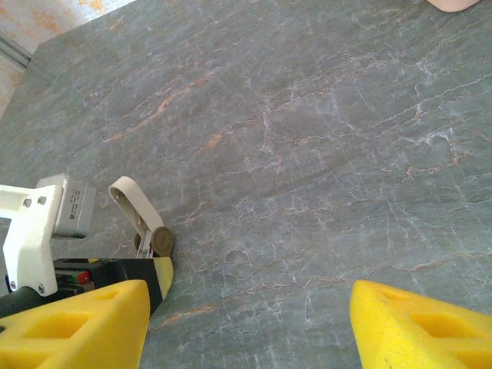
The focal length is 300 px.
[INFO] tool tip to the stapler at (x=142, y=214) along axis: 6.2 in
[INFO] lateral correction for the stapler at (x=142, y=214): left
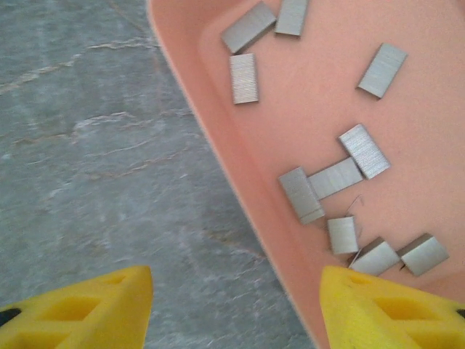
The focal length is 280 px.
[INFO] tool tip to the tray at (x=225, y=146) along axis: 1.7 in
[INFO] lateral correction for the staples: right
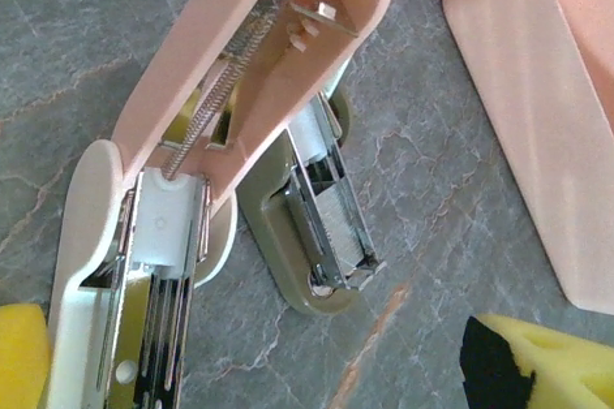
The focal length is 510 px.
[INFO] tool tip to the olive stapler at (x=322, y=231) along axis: 1.4 in
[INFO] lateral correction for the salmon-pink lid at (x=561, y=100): right
